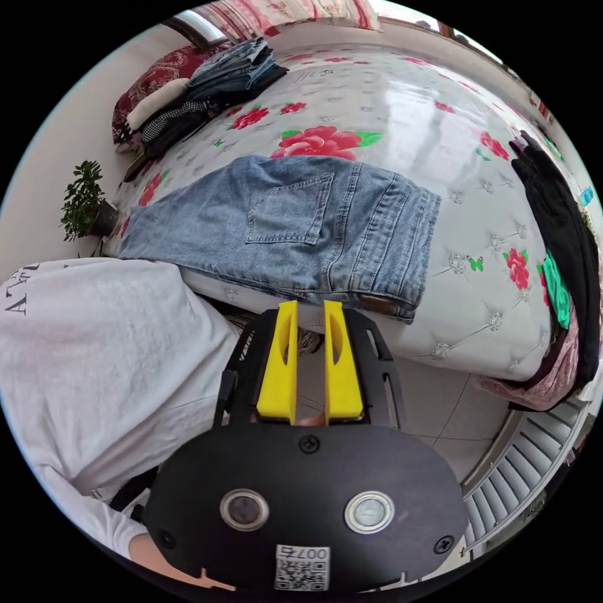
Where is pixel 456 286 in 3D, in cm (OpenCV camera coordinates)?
(26.7, -3.7, 24.0)

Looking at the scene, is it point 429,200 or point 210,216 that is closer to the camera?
point 429,200

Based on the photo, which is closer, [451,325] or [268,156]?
[451,325]

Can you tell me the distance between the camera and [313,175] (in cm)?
29.9

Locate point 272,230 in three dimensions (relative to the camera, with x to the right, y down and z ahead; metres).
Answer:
(-0.062, -0.149, 0.320)

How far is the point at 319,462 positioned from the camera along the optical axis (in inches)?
1.57

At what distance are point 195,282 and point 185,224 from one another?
0.20 m

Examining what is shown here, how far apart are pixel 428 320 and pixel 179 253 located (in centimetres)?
58.5

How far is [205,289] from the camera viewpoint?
14.67 inches

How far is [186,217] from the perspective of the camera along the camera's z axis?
0.42 meters

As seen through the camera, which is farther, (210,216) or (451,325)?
(210,216)

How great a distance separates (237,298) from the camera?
1.145ft

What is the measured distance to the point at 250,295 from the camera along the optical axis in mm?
336

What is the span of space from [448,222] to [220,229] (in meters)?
0.49

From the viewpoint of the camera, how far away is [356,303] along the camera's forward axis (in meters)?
0.25

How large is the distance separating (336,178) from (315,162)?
0.239ft

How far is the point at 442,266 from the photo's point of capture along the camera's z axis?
0.818 ft

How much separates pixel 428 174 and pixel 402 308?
0.32 meters

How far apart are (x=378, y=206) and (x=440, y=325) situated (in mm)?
225

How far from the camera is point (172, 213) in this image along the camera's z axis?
1.447 ft

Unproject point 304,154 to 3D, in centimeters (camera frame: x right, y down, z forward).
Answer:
(0.0, -35.4, 31.7)
